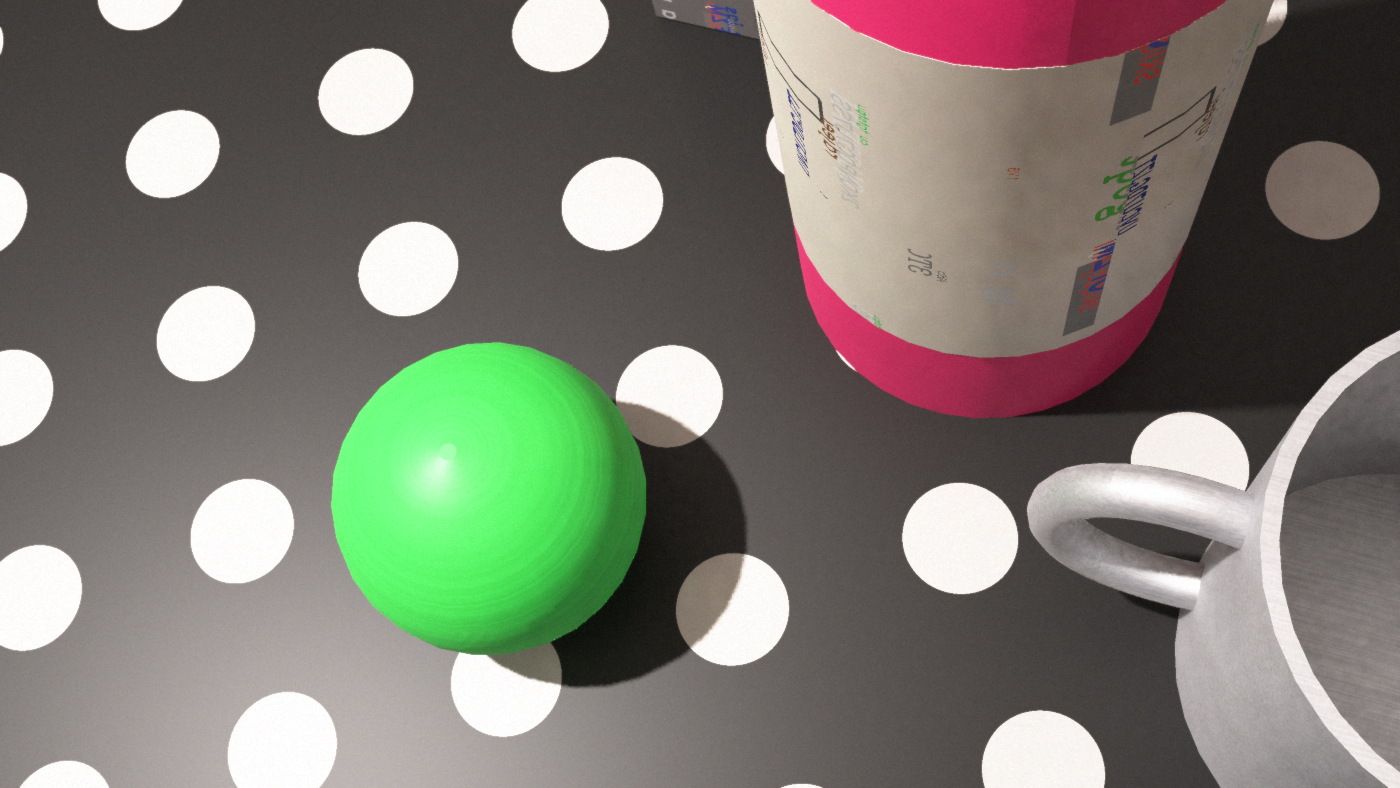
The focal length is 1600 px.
**Question:** Which one is deeper in the image, the point at (483, 690) or the ball at (489, 499)?
**Answer:** The point at (483, 690)

**Question:** Length of the straight line joining the ball at (489, 499) and the mug at (1239, 592)? Report lengths in millimetres. Roughly is fine.
**Answer:** About 139 millimeters

**Question:** Depth comparison between the point at (1287, 787) and the point at (1391, 776): which is farther?
**Answer:** The point at (1287, 787)

